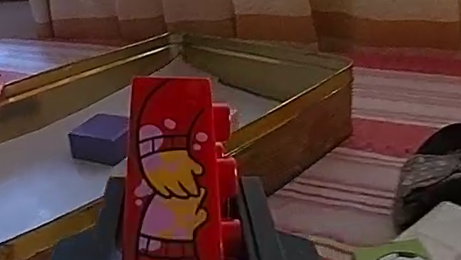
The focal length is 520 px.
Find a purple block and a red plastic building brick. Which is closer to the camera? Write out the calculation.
Purple block: pixel (99, 141), depth: about 34.8 cm
Red plastic building brick: pixel (179, 242), depth: about 9.5 cm
Compare the depths: 9.5 < 34.8
Answer: red plastic building brick
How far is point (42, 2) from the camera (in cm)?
75.0
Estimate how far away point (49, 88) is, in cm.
41.3
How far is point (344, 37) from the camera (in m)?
0.560
